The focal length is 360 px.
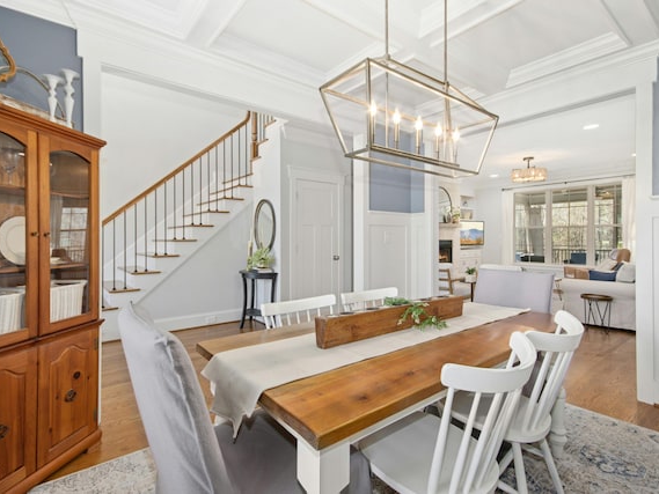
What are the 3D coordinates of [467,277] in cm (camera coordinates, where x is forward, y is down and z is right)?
(711, 60, 276)

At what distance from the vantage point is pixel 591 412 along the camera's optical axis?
2464 mm

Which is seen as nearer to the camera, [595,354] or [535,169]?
[595,354]

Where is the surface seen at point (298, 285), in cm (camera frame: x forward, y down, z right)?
(462, 50, -41)

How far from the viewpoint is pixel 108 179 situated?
16.1 feet

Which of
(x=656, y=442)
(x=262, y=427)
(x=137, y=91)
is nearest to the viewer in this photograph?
(x=262, y=427)

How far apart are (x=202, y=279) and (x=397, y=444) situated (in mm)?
4145

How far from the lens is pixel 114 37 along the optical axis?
88.7 inches

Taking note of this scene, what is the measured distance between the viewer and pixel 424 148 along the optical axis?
3991mm

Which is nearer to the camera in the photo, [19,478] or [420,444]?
[420,444]

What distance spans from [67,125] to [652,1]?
3.40 meters

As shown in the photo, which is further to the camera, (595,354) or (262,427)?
(595,354)

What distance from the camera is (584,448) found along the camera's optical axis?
204cm

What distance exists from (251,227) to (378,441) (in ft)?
14.2

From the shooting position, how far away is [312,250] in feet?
15.5

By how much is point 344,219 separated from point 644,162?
3228mm

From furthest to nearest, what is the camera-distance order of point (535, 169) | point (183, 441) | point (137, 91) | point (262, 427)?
point (535, 169) → point (137, 91) → point (262, 427) → point (183, 441)

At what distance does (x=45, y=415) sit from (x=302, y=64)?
2.90 meters

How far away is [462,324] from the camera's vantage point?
6.50 ft

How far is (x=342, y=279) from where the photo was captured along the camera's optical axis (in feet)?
16.5

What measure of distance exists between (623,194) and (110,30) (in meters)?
9.06

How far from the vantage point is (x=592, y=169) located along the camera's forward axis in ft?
25.2

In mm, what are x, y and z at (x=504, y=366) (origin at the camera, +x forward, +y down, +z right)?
(1684, 566, 830)
